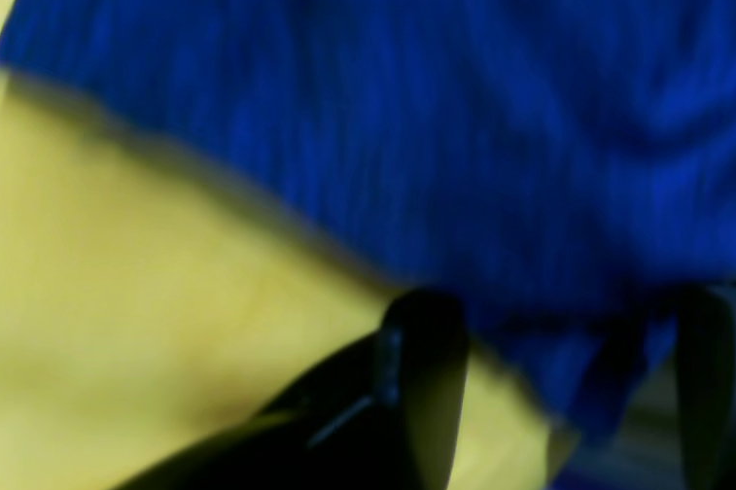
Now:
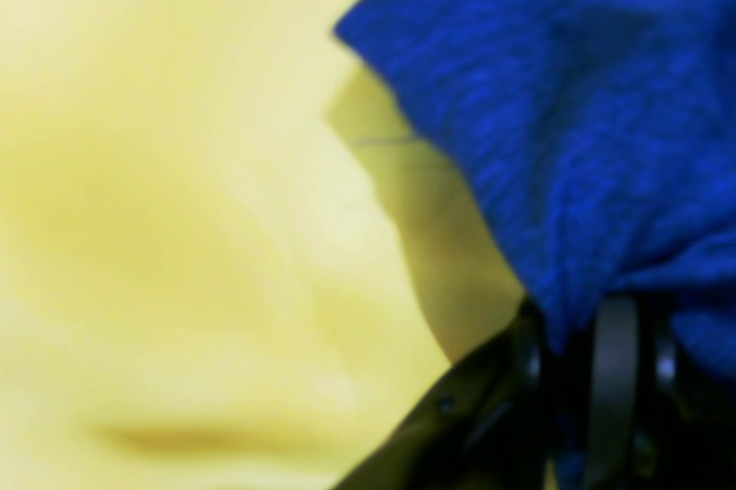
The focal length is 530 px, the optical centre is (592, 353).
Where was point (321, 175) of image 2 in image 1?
out of view
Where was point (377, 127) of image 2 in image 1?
out of view
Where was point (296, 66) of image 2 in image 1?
out of view
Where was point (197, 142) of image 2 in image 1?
out of view
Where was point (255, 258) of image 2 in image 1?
out of view
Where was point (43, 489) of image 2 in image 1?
out of view
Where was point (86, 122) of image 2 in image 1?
out of view
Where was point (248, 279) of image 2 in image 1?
out of view
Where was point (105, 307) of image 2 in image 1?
out of view
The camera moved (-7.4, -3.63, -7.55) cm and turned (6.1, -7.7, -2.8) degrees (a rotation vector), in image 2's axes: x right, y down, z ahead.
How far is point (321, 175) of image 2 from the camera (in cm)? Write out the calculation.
In image 1: out of view, so can't triangulate
Depth ~ 12.0 cm
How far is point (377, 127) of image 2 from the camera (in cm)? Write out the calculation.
In image 1: out of view, so can't triangulate
Depth ~ 12.6 cm
